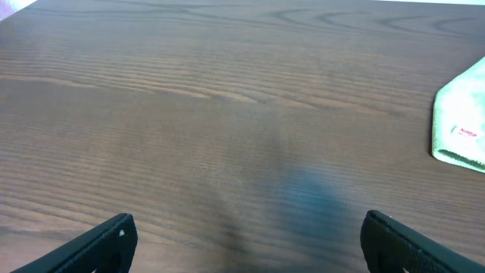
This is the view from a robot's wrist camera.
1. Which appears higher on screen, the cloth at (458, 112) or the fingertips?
The cloth at (458, 112)
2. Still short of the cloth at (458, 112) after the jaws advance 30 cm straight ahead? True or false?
False
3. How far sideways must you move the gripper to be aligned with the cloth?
Right: 25.2 cm
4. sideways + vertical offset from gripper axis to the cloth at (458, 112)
Right: 25.2 cm and down: 2.8 cm
